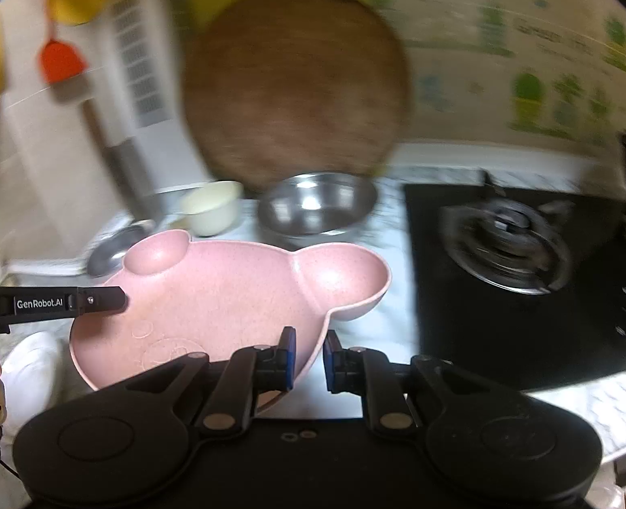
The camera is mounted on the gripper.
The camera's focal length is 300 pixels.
### In three-dimensional space, how far apart are the pink bear-shaped plate at x=218, y=297 and the black gas hob at x=505, y=244? Round it.
33 cm

### distance camera the wide steel bowl at x=317, y=208
Round it.
48 cm

### the camera and the round wooden board at x=295, y=87 more than 20 cm apart? Write 1 for yes and 0 for no.
1

### In this picture, how far from the camera is the pink bear-shaped plate at x=218, y=297? Round it.
21 cm

### depth from camera for pixel x=184, y=300
Round it.
21 cm

### How far away does the black gas hob at x=505, y=244 sit from the point where this was shot? Round it.
32 cm

